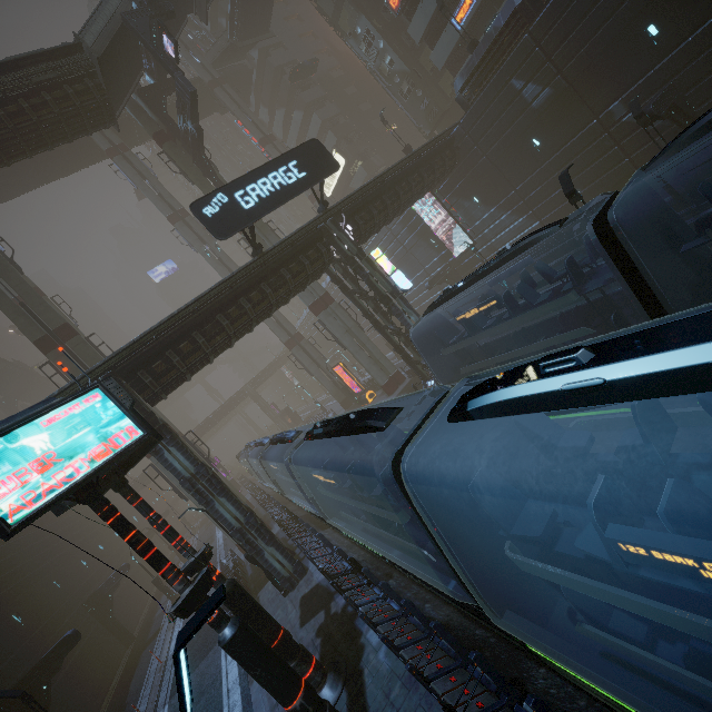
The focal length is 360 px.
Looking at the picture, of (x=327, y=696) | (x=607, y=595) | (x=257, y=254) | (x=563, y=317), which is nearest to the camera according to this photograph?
(x=607, y=595)

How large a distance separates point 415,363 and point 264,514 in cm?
1845

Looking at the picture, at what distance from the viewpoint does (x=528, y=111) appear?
21562mm

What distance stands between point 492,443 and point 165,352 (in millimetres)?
14410

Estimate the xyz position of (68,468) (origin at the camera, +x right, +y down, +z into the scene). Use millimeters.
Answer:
(-5077, 1994, 6285)

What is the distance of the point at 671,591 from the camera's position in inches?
182

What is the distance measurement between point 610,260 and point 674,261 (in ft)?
4.61

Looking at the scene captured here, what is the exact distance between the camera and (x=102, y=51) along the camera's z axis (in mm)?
22484

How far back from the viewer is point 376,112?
51.1 m

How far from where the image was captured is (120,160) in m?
37.2

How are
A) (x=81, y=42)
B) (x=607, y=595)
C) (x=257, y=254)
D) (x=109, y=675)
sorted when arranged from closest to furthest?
(x=607, y=595) → (x=257, y=254) → (x=81, y=42) → (x=109, y=675)

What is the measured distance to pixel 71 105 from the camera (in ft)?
71.9

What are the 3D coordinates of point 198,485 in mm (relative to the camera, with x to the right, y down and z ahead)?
(-6595, 5430, 14914)

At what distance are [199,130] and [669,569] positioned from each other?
3195 cm

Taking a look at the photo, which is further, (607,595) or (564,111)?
(564,111)

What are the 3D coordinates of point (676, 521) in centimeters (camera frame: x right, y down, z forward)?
(227, 117, 252)

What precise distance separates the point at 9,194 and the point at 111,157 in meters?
11.8

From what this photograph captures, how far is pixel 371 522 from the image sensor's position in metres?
10.7

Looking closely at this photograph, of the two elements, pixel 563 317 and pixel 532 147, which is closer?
pixel 563 317

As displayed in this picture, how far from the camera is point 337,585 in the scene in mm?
10969

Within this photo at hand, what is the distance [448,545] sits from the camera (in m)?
5.13

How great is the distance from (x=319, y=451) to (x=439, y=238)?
2473 centimetres

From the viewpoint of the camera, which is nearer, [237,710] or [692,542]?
[692,542]
